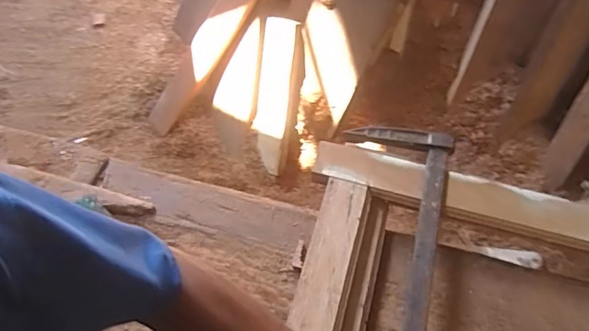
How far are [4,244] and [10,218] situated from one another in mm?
15

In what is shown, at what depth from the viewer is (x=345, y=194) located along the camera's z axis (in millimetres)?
747

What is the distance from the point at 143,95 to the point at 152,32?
0.266 meters

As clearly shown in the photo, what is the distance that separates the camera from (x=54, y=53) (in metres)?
1.717

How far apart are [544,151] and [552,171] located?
5.3cm

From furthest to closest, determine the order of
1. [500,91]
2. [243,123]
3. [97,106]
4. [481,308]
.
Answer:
[97,106], [243,123], [500,91], [481,308]

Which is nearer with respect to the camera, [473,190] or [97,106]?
[473,190]

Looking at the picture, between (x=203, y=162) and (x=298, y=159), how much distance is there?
0.966ft

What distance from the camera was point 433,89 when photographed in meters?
1.335

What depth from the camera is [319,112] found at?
138.0cm

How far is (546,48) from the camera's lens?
119.0 centimetres

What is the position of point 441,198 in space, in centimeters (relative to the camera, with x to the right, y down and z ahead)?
(21.7, 4.9, 73.4)

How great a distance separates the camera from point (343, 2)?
4.186 ft

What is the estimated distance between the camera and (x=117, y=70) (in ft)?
5.452

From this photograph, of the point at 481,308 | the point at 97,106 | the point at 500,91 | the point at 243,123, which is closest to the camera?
the point at 481,308

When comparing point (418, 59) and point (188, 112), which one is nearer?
point (418, 59)

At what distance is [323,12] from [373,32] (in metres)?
0.150

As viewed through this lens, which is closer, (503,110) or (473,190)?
(473,190)

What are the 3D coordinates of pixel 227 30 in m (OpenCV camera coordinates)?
(-0.188, -0.379, 1.403)

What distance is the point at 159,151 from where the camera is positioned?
5.086 feet

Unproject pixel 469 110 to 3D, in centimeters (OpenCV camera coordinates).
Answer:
(46.2, -14.7, 131.0)

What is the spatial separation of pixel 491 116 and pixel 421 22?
12.18 inches

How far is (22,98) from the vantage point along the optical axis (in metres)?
1.647
